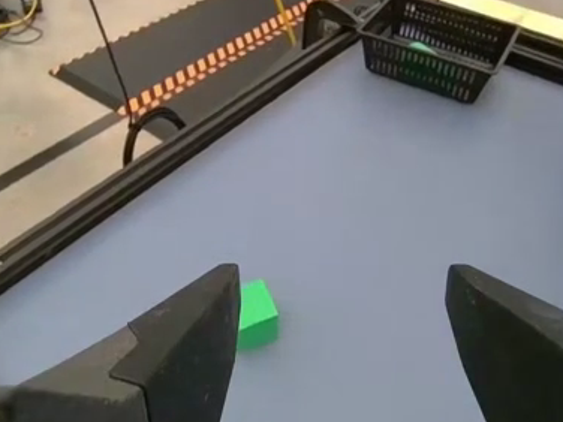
Q1. Between point [523, 175] and point [96, 370], which is at greater depth?
A1. Comparing point [96, 370] and point [523, 175], the more distant object is point [523, 175].

Q2. which one is more distant point [104, 186] or point [469, 371]
A2. Out of point [104, 186] and point [469, 371], the one further from the camera is point [104, 186].

Q3. how far away is point [417, 63] from the camera in this shot
A3. Point [417, 63] appears at a camera distance of 0.517 m.

Q4. Roughly how far is point [285, 162] from point [417, 63] in the actual scene?
A4. The segment joining point [285, 162] and point [417, 63] has a length of 0.194 m.

Q5. Find the distance between point [469, 371] and point [96, 370].
A5. Going straight from point [469, 371] to point [96, 370] covers 0.068 m.

Q6. Checking: how far is point [523, 175] from point [487, 114]?
A6. Point [523, 175] and point [487, 114] sit about 0.096 m from each other.

